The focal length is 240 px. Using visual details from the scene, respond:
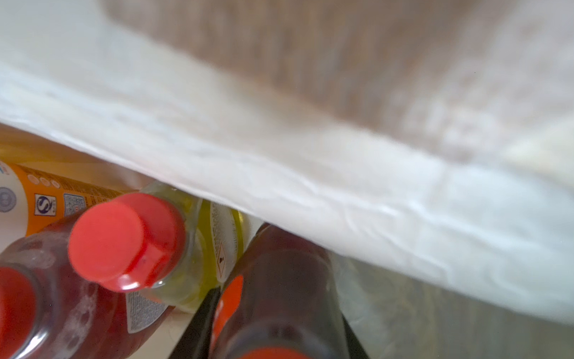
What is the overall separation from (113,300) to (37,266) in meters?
0.04

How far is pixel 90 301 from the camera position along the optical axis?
10.1 cm

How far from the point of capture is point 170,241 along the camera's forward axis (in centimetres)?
7.6

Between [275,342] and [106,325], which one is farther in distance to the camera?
[106,325]

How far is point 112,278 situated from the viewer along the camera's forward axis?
0.07 m

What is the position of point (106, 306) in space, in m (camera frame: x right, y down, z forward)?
(-0.086, 0.056, 0.111)

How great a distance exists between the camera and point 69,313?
0.09m

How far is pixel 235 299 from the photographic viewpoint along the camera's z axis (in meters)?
0.07

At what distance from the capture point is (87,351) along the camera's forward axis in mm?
106

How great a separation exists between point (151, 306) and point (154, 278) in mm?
102

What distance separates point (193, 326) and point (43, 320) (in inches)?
2.50

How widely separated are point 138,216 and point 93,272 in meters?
0.02

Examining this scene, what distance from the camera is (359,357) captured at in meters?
0.07

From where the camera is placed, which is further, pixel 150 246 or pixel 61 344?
pixel 61 344

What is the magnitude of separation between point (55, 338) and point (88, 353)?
0.03 meters

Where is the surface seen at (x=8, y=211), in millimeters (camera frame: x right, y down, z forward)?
(-139, 15, 109)

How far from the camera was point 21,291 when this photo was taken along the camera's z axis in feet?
0.25

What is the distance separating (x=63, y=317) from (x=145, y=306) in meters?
0.06

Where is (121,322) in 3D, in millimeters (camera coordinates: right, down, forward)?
(-89, 71, 125)

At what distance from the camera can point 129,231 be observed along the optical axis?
0.07 metres

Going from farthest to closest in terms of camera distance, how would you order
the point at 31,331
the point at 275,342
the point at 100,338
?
1. the point at 100,338
2. the point at 31,331
3. the point at 275,342

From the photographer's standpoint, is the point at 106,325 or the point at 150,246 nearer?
the point at 150,246

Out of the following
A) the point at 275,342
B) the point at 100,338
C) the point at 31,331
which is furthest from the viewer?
the point at 100,338
